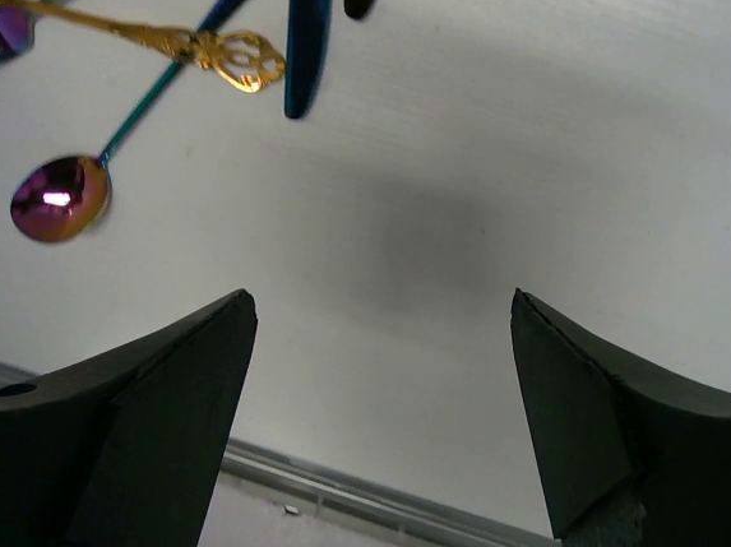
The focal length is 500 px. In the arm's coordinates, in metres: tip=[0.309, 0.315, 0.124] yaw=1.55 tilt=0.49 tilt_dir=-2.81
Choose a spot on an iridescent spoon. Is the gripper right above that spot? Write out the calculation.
Iridescent spoon: at (22, 43)
Going straight down, the gripper lands at: (430, 192)
Offset right in the image: about -0.201 m
Offset up in the image: about 0.065 m
Image right, in the arm's axes = (cos(yaw), sin(yaw)) = (cos(1.55), sin(1.55)) = (0.021, 1.000)
Image up, in the arm's axes = (-sin(yaw), cos(yaw)) = (-1.000, 0.021)
Move = offset right * image right + offset up * image up = -0.201 * (0.021, 1.000) + 0.065 * (-1.000, 0.021) = (-0.069, -0.200) m
Target = tip + move = (0.309, 0.315) + (-0.069, -0.200) = (0.240, 0.115) m
Length of the move = sqrt((-0.069)^2 + (-0.200)^2) = 0.212 m
Lined up (within 0.02 m)? 0.212 >= 0.02, so no
